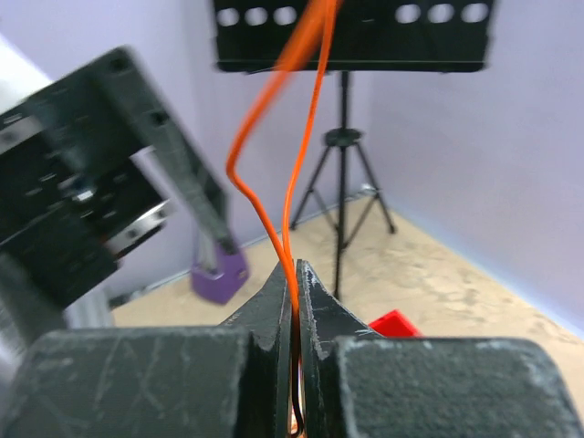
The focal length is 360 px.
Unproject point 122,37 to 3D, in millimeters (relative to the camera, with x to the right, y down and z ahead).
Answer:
(-292, -309, 587)

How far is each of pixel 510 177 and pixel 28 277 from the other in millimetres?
742

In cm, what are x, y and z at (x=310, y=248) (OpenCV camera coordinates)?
(2.7, 5.7, 85.8)

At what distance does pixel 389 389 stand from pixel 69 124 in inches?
8.40

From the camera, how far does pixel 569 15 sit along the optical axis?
20.64 inches

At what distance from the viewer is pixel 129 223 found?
8.84 inches

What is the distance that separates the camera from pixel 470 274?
2.503 feet

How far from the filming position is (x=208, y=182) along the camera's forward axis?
19.8cm

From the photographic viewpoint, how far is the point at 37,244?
0.19 metres

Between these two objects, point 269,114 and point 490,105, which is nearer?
point 490,105

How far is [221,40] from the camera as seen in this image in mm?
547

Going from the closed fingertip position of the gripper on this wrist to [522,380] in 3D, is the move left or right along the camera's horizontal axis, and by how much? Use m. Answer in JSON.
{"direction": "right", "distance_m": 0.021}

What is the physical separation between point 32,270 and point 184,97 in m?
0.56

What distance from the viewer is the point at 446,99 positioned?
742 mm

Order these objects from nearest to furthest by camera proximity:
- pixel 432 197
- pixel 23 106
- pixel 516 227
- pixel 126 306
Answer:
pixel 23 106 < pixel 516 227 < pixel 126 306 < pixel 432 197

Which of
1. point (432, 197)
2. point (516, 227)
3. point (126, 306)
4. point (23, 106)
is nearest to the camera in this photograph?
point (23, 106)

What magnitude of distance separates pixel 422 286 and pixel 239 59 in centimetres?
55.4

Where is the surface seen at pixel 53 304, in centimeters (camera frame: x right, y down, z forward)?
(-13.5, 4.4, 19.5)

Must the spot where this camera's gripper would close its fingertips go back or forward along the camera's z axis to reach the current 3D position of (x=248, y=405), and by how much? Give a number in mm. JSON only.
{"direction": "back", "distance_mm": 108}

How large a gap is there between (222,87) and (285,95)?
5.80 inches

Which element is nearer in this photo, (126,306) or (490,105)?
(490,105)

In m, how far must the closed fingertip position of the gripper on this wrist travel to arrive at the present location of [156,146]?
0.10

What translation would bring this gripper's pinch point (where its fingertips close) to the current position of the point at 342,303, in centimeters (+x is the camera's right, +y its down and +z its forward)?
(8.9, 14.1, 57.6)

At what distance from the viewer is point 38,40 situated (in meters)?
0.54

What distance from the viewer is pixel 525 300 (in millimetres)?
700

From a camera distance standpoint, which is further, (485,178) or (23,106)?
(485,178)

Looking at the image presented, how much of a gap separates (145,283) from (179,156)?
28.79 inches
